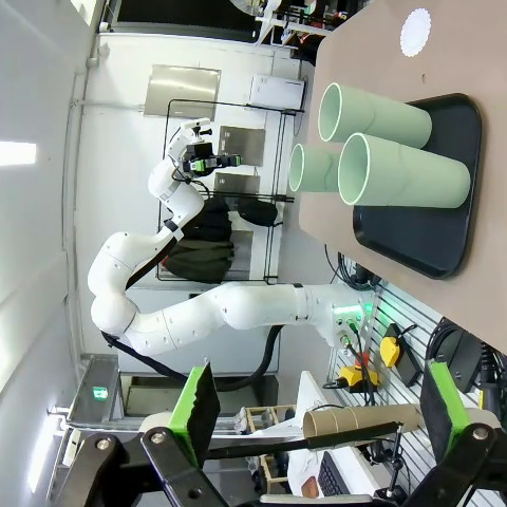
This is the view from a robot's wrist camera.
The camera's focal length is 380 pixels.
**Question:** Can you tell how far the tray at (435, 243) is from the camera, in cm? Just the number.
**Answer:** 54.3

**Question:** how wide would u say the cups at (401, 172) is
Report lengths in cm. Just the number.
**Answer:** 7.5

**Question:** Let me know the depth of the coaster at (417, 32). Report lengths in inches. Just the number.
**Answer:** 22.1

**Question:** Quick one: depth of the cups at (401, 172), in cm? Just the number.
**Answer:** 42.5

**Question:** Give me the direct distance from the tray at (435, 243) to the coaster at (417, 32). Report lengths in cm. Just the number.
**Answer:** 37.2

